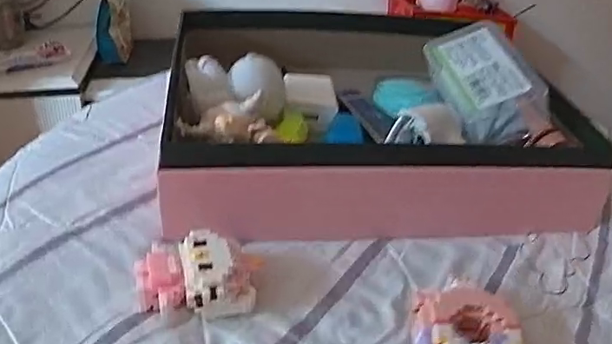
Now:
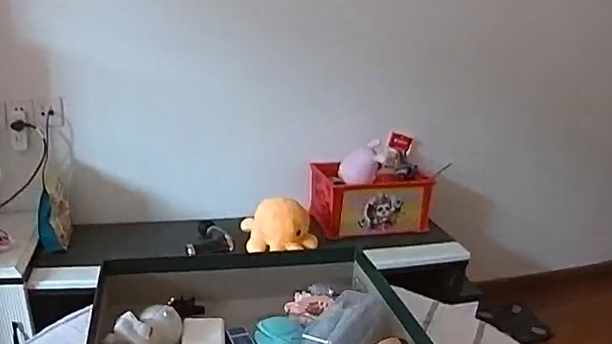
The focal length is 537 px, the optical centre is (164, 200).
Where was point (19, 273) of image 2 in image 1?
[75, 83]
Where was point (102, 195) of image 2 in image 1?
[165, 8]
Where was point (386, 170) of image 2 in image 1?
[467, 3]
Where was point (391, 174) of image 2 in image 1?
[472, 7]
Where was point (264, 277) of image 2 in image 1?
[375, 43]
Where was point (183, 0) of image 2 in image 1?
out of view
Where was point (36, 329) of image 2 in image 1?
hidden
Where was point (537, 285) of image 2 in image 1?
hidden
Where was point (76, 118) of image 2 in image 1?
out of view
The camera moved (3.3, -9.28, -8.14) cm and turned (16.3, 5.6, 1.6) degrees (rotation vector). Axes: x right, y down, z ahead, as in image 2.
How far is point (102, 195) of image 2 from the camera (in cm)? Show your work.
In image 1: (165, 8)
Lens distortion: too large to triangulate
Depth ≈ 158.3 cm
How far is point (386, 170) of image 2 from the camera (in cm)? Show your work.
In image 1: (467, 3)
Lens distortion: too large to triangulate
Depth ≈ 147.5 cm
